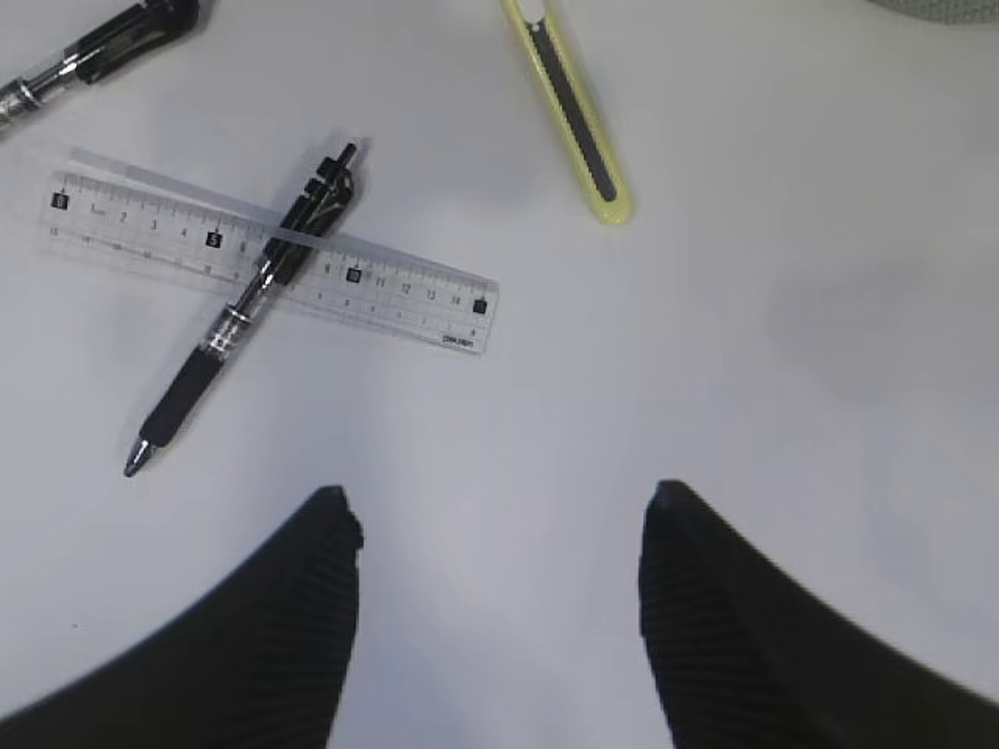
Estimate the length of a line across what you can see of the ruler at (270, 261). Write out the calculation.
Real size: about 16.1 cm
Opposite edges: (43, 207), (494, 314)
Size in pixels = sqrt((494 - 43)^2 + (314 - 207)^2) = 464 px
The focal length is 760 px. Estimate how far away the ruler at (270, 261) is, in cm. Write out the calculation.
Depth = focal length * real size / size in pixels = 760 * 16.1 / 464 = 26.4 cm
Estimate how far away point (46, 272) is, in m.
0.282
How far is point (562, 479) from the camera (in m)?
0.309
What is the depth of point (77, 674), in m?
0.295
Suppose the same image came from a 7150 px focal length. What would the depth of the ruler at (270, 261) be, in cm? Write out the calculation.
Depth = focal length * real size / size in pixels = 7150 * 16.1 / 464 = 248.1 cm
